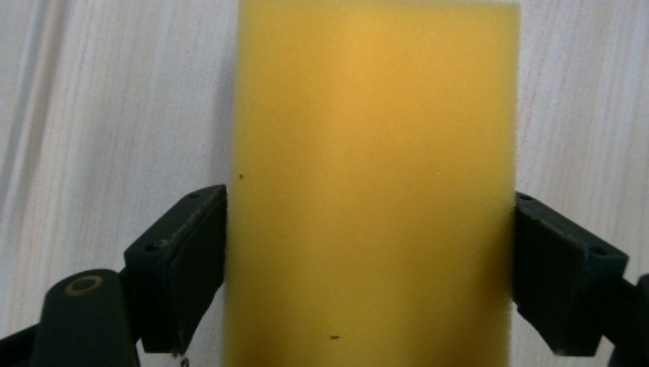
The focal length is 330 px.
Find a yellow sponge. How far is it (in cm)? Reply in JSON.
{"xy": [371, 184], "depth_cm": 7.0}
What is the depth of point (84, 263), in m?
0.11
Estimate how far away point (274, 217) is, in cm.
7.0
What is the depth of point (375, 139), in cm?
7.0
